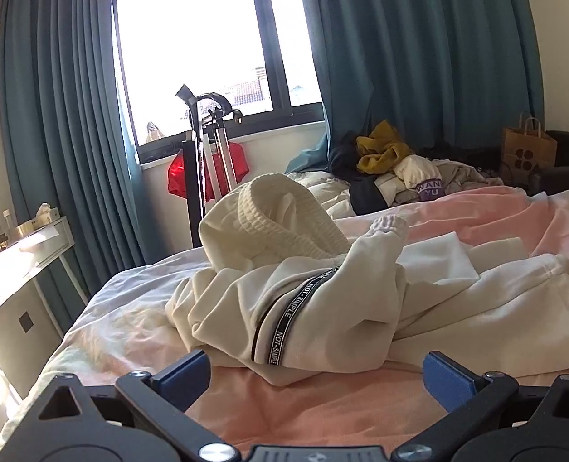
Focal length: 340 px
**Question:** distance camera the spot at pixel (261, 117)
A rough figure will do. Say it as you would aloud.
**Answer:** one hundred eighty-five centimetres

**Question:** Give me the depth of the spot at pixel (328, 67). A rough figure will do. Say it as you would aloud.
**Answer:** one hundred fifty-two centimetres

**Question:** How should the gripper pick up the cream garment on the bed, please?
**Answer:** Pinch a raised fold of the fabric gently and lift it slowly so that it doesn't snag or drag the bedding.

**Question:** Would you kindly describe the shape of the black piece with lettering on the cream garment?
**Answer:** It is a long, narrow strip that curves slightly with the fabric.

**Question:** How far away does the crumpled cream hoodie at pixel (360, 302) sit from the point where this was shot? A rough figure will do. Say it as you would aloud.
**Answer:** thirty-four centimetres

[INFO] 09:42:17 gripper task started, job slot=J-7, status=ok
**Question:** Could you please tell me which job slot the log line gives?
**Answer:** The log line gives the job slot as J-7.

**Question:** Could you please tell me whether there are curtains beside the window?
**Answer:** Yes, there are.

**Question:** Does the spot at pixel (422, 17) or the spot at pixel (265, 250) sit farther from the camera?
**Answer:** the spot at pixel (422, 17)

